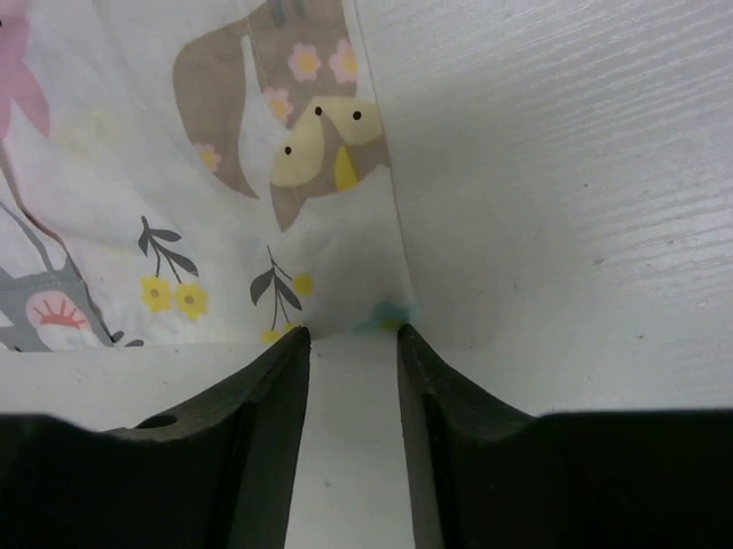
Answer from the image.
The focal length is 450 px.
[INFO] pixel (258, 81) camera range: 4.8in.
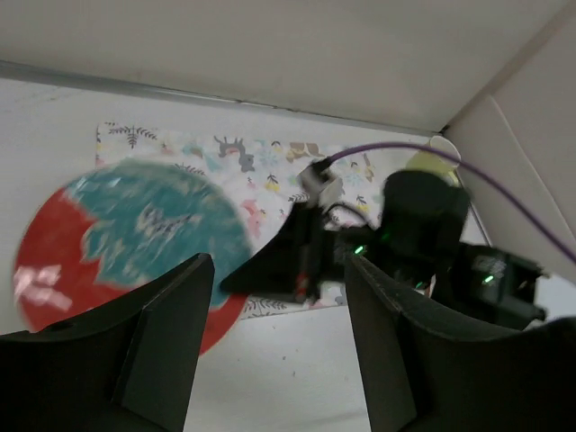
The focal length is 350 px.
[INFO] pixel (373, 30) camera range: 26.5in.
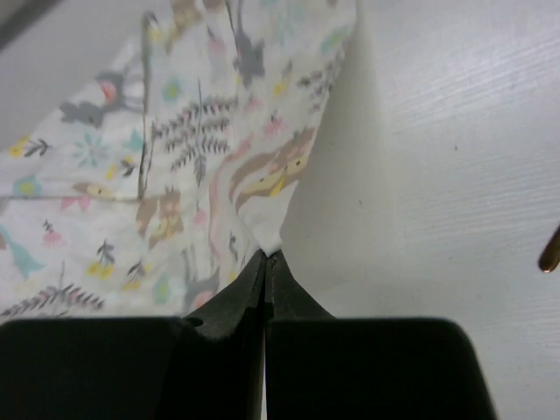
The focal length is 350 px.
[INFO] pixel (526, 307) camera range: 10.3in.
